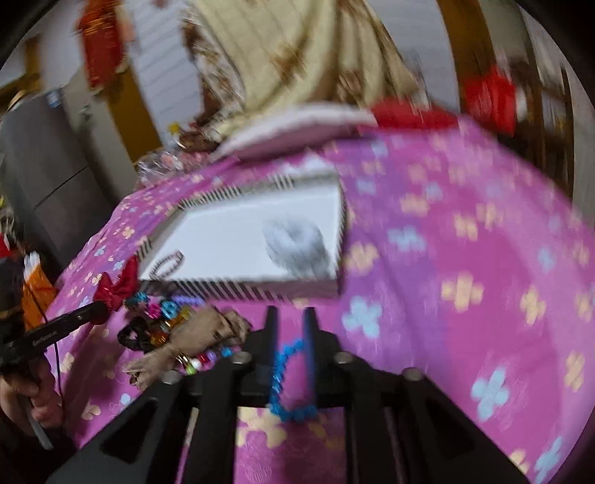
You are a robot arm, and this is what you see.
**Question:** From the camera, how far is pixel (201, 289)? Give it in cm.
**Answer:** 23.3 cm

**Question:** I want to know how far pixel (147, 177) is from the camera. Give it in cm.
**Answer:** 84.5 cm

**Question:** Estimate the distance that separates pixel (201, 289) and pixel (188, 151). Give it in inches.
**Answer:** 35.6 in

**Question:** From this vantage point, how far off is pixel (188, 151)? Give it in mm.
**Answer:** 892 mm

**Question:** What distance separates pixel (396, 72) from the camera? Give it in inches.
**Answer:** 25.6 in

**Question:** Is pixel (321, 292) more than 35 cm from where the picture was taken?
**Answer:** no

